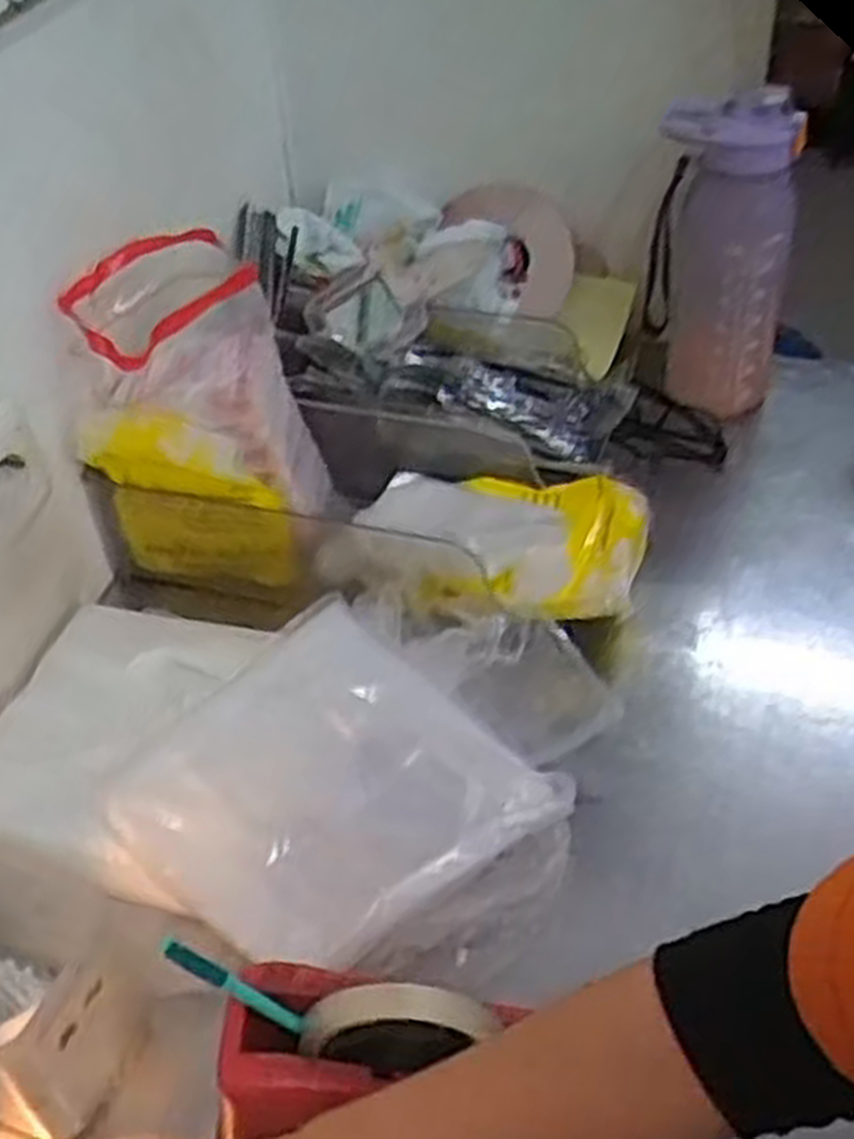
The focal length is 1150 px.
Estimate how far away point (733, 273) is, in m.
0.891
